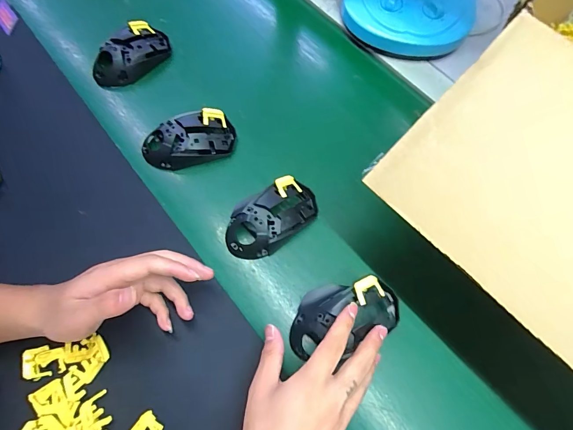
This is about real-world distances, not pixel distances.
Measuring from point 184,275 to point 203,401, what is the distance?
12.9 cm

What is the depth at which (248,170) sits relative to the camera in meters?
0.464

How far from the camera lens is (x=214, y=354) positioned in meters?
0.363

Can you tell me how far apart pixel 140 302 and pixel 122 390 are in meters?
0.086

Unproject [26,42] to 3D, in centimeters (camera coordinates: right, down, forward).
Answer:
(-37.5, -24.8, 50.6)

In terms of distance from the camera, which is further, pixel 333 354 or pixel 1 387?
pixel 1 387

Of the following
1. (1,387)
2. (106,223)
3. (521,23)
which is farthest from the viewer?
(106,223)

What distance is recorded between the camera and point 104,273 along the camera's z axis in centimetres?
30.3

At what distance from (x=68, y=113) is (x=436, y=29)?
0.523m

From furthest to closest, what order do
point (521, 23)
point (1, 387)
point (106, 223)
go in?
point (106, 223) > point (1, 387) > point (521, 23)

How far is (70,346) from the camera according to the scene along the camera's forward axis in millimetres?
355

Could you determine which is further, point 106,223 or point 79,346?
point 106,223

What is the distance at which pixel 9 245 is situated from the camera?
1.339 ft

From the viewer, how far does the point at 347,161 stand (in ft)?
1.588

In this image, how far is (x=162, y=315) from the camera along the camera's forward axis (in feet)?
1.144

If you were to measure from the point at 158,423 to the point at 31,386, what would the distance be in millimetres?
134

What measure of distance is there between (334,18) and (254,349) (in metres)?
0.503

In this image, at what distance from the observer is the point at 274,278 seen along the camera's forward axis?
0.402 m

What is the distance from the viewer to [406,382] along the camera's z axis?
1.240 feet

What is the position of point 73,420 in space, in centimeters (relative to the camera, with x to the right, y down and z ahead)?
(-20.1, 19.4, 33.1)

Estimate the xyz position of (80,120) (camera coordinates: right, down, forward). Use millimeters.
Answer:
(-271, -125, 460)

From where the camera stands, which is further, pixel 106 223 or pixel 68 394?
pixel 106 223

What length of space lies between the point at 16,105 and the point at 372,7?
51.3 cm
